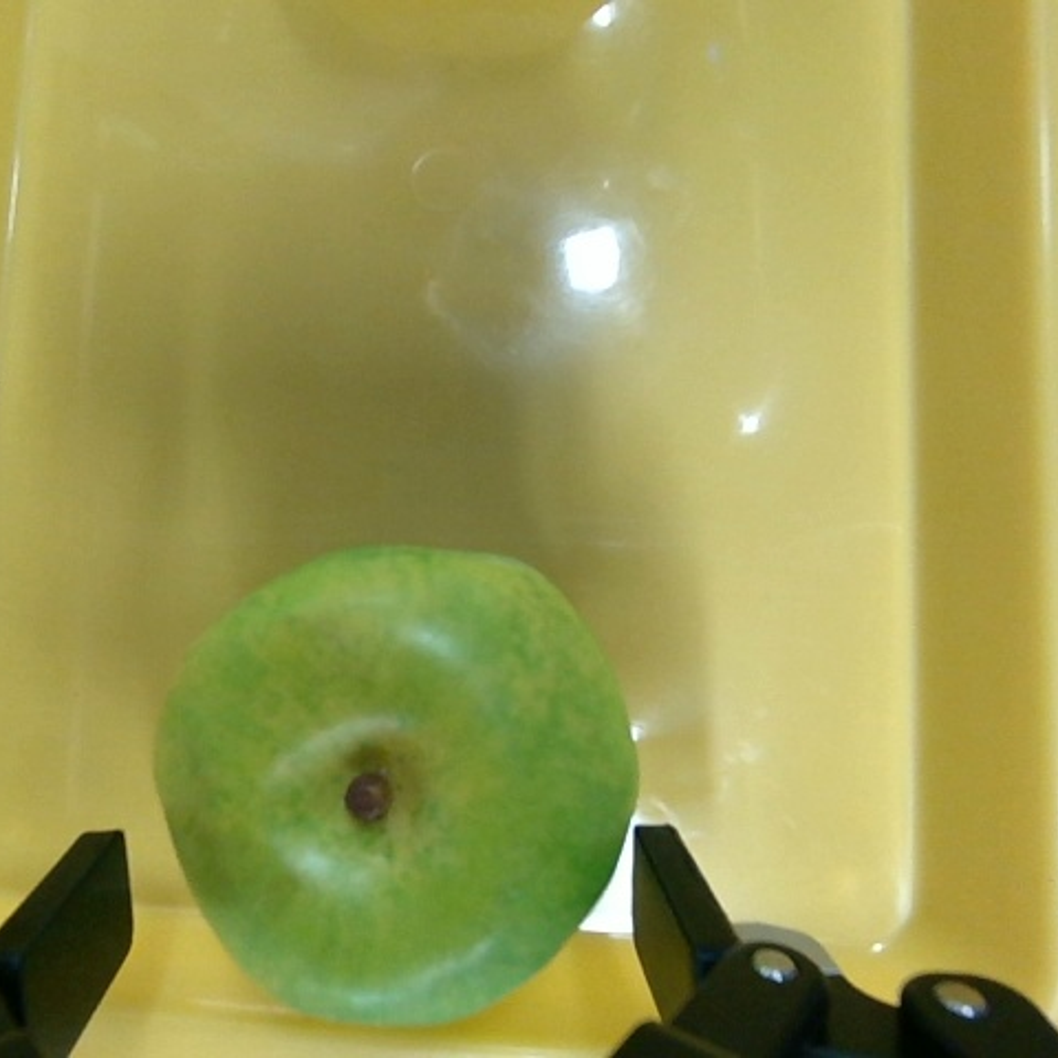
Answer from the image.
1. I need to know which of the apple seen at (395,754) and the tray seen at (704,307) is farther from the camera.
the tray
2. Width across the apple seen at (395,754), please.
2.8 inches
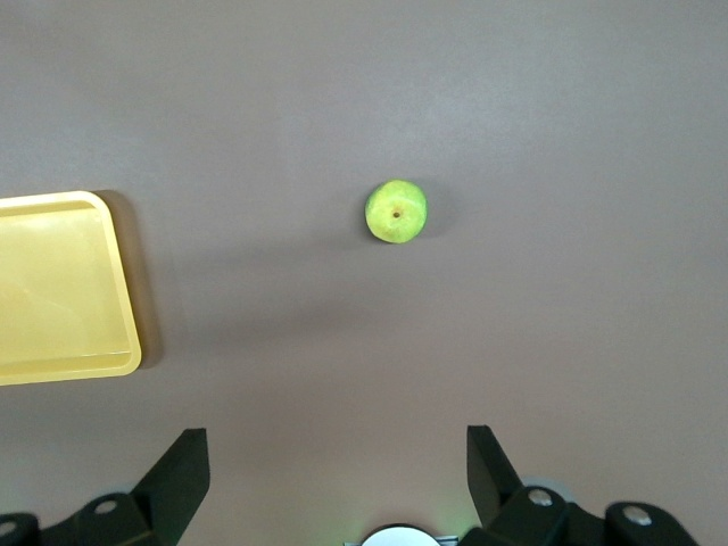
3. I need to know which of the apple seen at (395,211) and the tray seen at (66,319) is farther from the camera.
the tray
